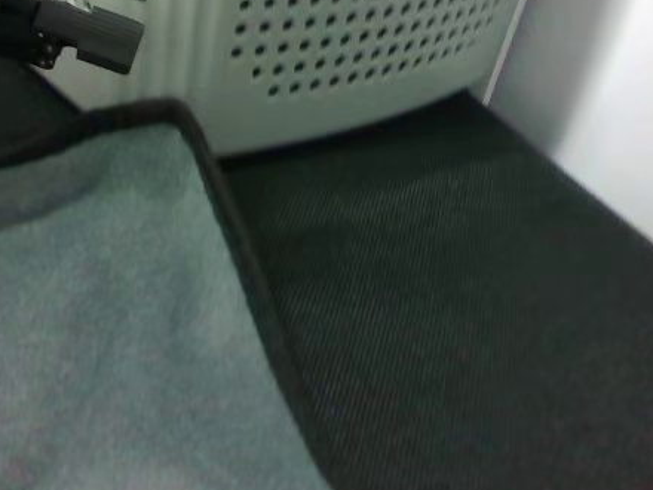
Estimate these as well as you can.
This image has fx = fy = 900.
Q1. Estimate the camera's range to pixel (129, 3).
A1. 31.7 cm

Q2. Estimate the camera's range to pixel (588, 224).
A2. 39.7 cm

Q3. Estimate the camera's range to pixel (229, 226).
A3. 32.9 cm

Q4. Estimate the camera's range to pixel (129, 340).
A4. 28.8 cm

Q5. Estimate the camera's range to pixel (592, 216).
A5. 40.3 cm

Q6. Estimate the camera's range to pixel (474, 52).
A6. 42.9 cm

